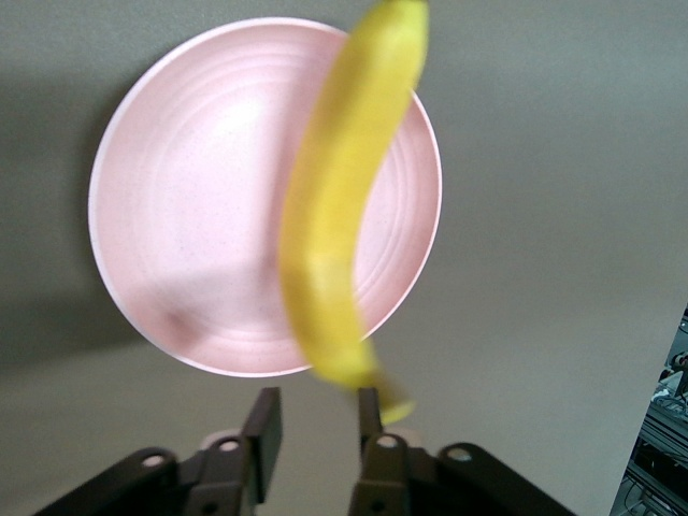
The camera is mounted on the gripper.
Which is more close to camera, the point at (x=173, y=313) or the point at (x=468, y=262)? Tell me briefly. That would be the point at (x=173, y=313).
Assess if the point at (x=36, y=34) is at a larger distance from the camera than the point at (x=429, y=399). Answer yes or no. no
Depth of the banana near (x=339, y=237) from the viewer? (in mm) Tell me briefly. I'd say 188 mm.
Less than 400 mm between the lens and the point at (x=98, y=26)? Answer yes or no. yes
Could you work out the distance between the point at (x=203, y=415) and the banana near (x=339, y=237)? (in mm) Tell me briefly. Somewhere around 168 mm.
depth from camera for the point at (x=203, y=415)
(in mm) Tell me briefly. Roughly 273 mm from the viewpoint.
